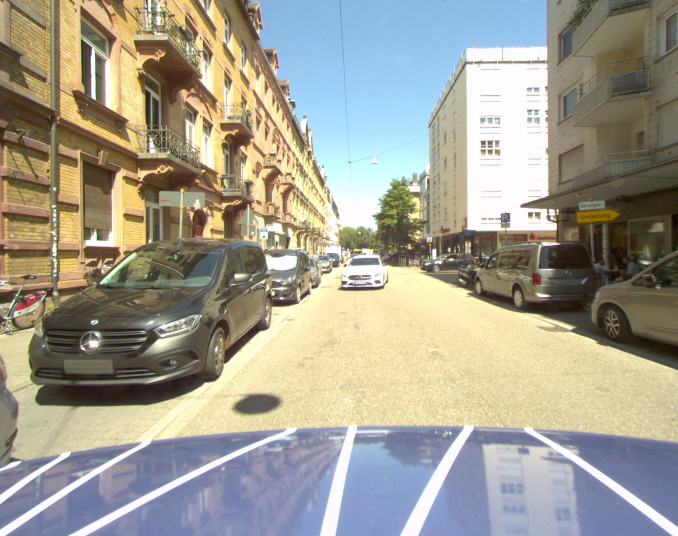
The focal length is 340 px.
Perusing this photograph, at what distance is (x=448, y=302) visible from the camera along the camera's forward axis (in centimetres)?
1148

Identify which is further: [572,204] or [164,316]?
[572,204]

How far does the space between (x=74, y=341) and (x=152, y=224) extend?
9.73 m

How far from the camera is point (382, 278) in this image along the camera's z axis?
14630 millimetres

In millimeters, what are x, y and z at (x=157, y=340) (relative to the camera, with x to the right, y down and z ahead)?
(-1691, 670, 3323)

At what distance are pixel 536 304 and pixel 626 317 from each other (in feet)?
8.56

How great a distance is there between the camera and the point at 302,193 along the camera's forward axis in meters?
41.2

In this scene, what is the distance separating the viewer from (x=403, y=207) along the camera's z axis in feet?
167

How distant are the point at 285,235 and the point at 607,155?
79.7 ft

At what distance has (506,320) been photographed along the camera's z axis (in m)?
8.48

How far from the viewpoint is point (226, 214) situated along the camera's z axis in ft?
59.6

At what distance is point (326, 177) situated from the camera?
73.8 m

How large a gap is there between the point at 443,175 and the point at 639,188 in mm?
28399

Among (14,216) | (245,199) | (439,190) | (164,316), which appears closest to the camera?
(164,316)

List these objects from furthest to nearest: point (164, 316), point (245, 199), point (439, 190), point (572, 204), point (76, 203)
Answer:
point (439, 190)
point (245, 199)
point (572, 204)
point (76, 203)
point (164, 316)

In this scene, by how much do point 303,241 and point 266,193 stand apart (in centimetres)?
1696

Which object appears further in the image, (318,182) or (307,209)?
(318,182)

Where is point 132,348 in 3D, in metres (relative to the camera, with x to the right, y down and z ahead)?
(-1.83, 0.71, 3.18)

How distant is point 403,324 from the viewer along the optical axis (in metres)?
7.90

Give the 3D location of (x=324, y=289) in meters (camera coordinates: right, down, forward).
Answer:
(-0.64, 1.00, 16.12)

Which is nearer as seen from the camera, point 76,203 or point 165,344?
point 165,344

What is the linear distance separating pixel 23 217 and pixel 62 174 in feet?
4.55

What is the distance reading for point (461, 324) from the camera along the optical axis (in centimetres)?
787
